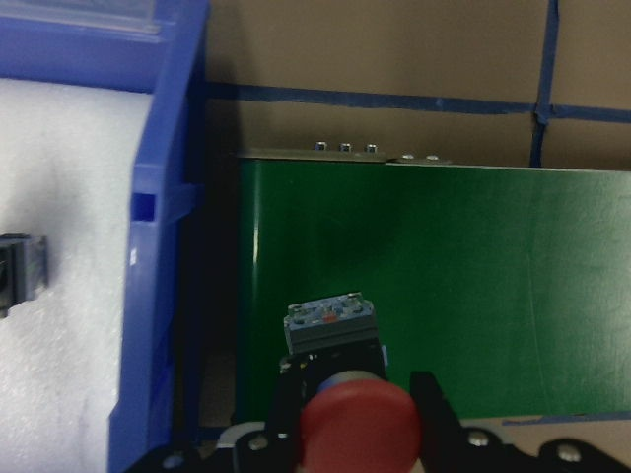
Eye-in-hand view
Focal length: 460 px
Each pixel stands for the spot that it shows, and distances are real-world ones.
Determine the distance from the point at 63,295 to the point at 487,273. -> 0.254 m
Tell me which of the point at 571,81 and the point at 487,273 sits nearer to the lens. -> The point at 487,273
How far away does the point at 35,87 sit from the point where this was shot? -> 0.260 m
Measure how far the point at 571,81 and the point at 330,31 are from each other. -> 0.178 m
